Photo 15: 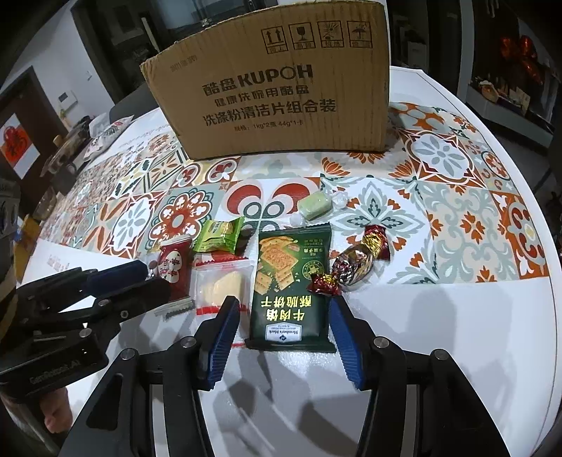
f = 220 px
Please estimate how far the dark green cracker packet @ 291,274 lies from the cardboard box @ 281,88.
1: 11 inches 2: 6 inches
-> 2
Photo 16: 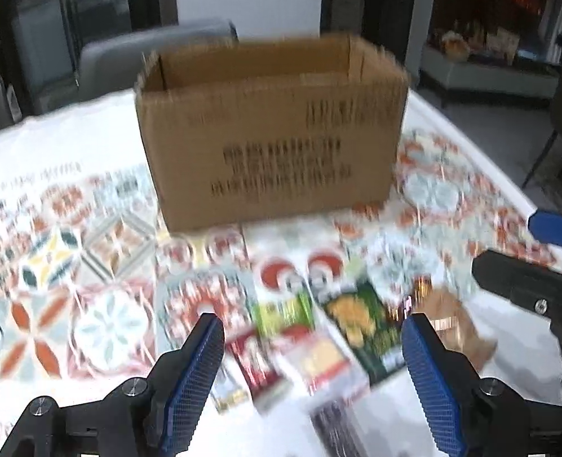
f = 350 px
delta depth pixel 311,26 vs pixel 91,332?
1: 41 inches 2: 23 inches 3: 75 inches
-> 1
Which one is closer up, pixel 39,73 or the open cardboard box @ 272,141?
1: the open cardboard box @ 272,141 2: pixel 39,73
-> 1
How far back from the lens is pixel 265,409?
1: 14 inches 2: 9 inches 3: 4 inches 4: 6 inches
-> 2
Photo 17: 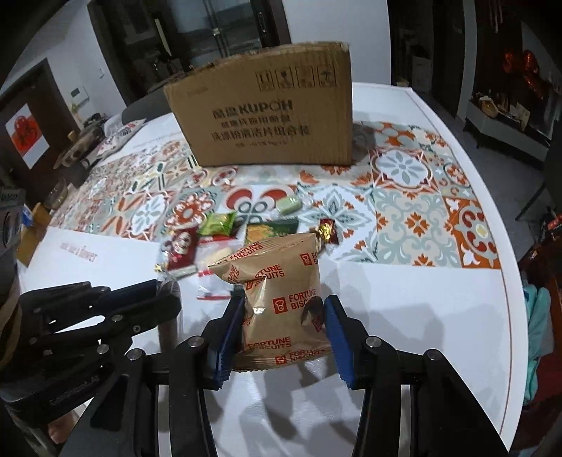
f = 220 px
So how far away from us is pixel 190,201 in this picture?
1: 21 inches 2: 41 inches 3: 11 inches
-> 3
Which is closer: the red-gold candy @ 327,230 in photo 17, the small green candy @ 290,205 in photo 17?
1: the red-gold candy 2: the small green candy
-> 1
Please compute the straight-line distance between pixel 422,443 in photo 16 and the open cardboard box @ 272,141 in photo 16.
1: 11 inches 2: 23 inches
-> 1
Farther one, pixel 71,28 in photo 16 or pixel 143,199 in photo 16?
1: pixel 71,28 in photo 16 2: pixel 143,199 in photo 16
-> 1
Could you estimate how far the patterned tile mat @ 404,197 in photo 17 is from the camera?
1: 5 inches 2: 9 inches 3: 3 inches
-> 2
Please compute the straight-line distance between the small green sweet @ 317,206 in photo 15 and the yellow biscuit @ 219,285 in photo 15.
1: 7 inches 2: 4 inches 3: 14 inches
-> 2
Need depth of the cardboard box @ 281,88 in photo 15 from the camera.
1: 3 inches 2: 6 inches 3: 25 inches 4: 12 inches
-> 2
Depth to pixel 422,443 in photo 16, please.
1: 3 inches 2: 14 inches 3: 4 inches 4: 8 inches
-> 4
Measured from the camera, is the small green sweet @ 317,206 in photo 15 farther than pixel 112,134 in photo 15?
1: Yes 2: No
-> 2
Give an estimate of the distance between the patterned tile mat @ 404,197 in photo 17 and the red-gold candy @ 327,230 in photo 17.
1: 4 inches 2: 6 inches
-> 1
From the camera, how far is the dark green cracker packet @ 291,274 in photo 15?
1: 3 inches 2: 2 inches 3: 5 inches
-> 3
